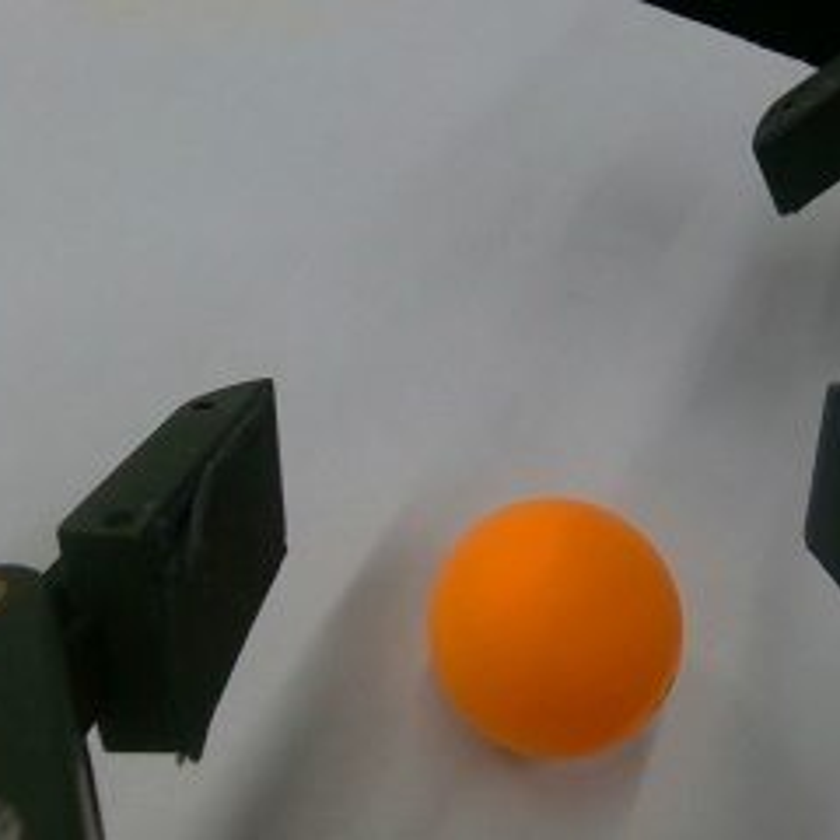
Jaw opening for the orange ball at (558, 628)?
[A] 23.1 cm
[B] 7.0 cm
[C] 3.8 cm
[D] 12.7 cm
C
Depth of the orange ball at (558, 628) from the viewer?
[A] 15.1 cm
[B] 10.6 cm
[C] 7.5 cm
B
